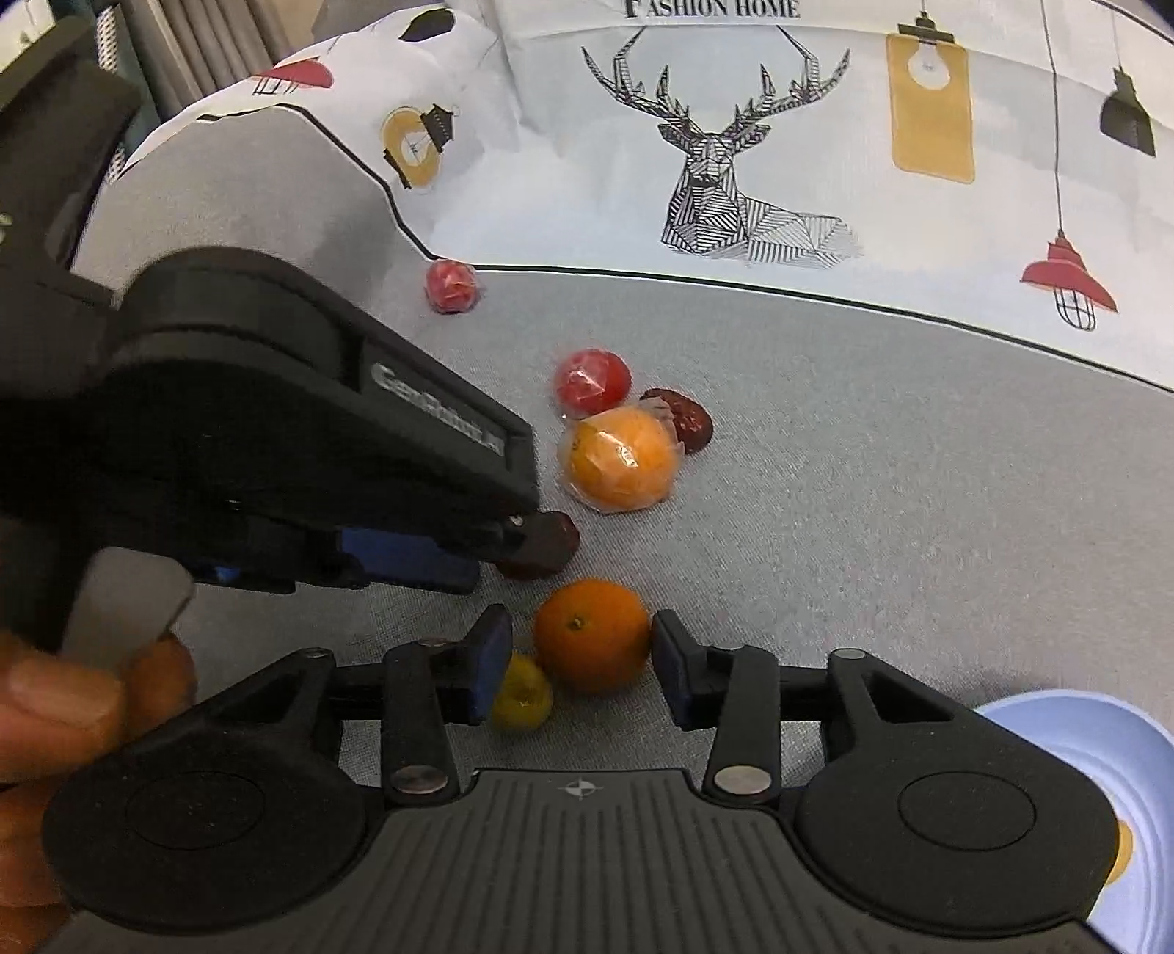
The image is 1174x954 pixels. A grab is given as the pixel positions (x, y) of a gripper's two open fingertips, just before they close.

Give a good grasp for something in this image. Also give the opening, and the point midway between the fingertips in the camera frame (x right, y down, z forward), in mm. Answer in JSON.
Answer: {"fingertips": [[528, 446], [729, 506]], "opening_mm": 88, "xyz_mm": [15, -7, 216]}

